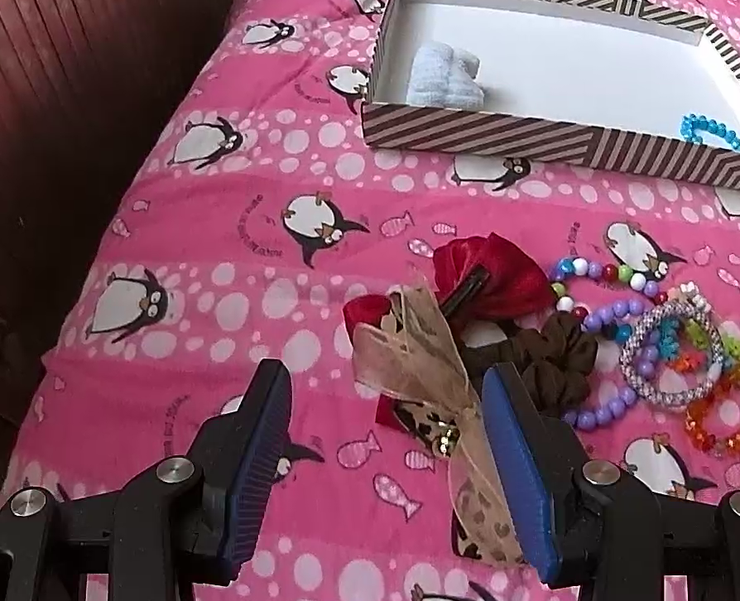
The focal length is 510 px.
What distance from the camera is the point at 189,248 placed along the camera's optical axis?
282 millimetres

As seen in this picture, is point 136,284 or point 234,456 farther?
point 136,284

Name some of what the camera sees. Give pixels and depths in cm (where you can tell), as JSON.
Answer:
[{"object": "blue bracelet", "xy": [702, 124]}, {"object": "pale blue cloth roll", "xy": [440, 81], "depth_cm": 28.8}, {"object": "striped tray", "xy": [556, 132], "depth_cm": 28.4}, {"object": "tan ribbon", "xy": [431, 375], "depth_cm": 19.6}]

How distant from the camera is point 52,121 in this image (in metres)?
0.36

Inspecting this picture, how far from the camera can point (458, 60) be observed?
0.31 m

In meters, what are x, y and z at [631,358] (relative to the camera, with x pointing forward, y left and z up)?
(0.222, -0.125, -0.030)

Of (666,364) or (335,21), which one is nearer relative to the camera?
(666,364)

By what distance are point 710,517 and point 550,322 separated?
16.2cm

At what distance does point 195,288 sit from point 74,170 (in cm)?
24.9

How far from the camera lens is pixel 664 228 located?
0.917ft

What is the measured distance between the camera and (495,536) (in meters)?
0.17

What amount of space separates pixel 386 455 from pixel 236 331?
0.10 meters

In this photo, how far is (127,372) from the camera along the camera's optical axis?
0.24 metres

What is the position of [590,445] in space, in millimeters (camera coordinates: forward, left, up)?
(214, -101, -69)

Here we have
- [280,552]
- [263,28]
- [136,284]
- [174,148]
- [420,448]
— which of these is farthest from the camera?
[263,28]

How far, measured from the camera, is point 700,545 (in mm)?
63

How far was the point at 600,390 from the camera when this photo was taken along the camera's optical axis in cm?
23.0

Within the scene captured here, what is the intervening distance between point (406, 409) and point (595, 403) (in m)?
0.09
